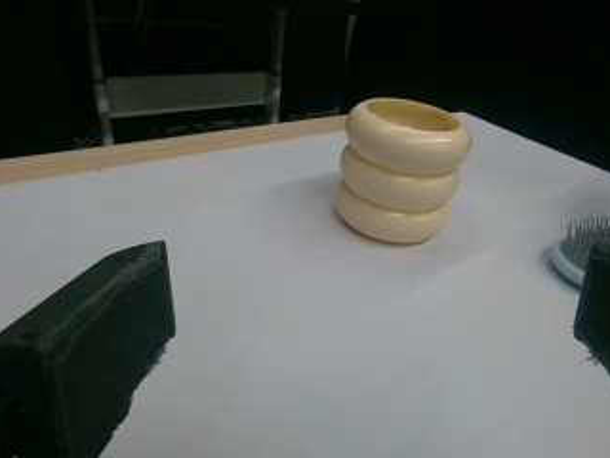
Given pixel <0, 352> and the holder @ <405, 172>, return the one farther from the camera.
The holder @ <405, 172>.

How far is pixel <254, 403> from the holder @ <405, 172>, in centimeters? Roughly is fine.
Just about 19 centimeters.

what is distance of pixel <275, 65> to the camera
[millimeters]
That's 1837 millimeters.

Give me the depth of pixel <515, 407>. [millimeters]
Maybe 227 millimeters.

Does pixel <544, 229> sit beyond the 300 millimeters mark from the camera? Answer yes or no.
Yes.

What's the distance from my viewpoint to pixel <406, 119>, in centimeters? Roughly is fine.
About 37 centimeters.

